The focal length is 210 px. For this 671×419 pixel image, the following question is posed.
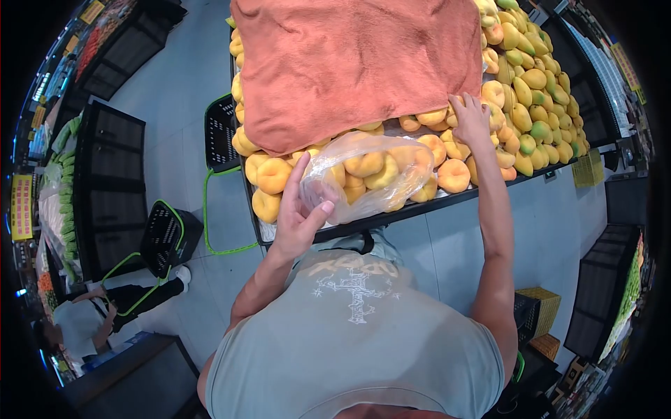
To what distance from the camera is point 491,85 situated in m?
0.38

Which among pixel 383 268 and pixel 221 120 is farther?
pixel 221 120

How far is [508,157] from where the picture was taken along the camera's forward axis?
0.42 meters

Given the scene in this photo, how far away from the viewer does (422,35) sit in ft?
0.97

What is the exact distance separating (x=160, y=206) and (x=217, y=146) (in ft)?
2.04

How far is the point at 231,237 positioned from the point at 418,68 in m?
1.66

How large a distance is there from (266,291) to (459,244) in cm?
146.1

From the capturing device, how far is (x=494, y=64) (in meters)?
0.36

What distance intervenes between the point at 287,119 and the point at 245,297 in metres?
0.34

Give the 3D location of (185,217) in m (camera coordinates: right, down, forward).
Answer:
(-1.155, 0.056, 1.360)

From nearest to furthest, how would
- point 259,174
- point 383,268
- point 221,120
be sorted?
point 383,268 < point 259,174 < point 221,120

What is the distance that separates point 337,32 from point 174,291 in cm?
212.8

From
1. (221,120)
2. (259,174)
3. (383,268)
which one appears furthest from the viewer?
(221,120)

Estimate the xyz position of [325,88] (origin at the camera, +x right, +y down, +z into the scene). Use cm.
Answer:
(-1.8, -23.6, 36.7)

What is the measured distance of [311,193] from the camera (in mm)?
297

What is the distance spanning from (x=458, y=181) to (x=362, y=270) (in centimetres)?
33.3

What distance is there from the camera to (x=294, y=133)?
0.38 m

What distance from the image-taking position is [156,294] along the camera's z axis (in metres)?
1.34

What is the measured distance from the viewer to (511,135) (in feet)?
1.25

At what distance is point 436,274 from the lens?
138.5 centimetres

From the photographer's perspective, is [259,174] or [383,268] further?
[259,174]

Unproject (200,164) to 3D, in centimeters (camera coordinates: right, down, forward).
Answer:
(-120.0, -40.8, 160.8)

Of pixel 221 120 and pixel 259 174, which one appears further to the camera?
pixel 221 120
